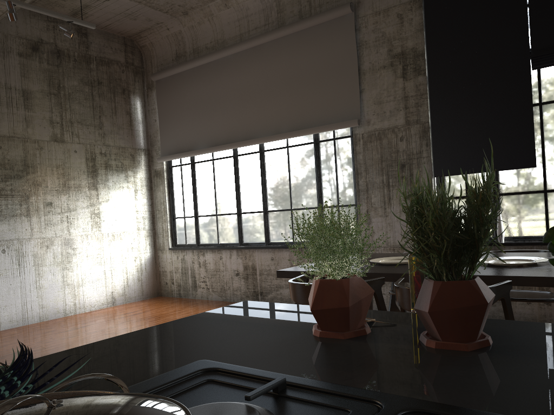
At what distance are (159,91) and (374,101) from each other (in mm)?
4669

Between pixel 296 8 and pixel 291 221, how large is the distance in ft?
11.1

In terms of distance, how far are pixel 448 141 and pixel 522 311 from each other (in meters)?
2.31

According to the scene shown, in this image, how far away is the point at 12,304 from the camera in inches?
300

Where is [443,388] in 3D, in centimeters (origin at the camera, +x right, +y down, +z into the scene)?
(23, 23, 67)

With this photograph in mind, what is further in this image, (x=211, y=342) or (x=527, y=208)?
(x=527, y=208)

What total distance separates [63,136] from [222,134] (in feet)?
9.10

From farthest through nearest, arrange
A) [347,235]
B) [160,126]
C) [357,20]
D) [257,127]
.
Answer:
1. [160,126]
2. [257,127]
3. [357,20]
4. [347,235]

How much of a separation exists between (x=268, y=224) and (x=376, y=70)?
3052mm

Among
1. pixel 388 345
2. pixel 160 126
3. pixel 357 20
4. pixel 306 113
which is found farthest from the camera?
pixel 160 126

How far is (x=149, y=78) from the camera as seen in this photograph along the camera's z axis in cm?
978

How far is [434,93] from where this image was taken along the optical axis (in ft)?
20.8

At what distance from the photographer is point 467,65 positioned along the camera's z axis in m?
6.07

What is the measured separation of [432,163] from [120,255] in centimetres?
599

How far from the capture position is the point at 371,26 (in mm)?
6806

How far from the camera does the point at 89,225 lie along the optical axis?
8.74 metres

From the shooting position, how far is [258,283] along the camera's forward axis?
8.32 m

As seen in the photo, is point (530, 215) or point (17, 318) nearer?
point (530, 215)

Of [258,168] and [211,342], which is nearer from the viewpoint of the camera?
[211,342]

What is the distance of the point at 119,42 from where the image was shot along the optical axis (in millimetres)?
9421

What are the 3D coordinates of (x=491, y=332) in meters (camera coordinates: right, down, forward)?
(0.42, 0.21, 0.94)

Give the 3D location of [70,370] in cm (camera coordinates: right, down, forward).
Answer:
(-37, 27, 86)

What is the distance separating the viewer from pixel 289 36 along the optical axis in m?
7.61
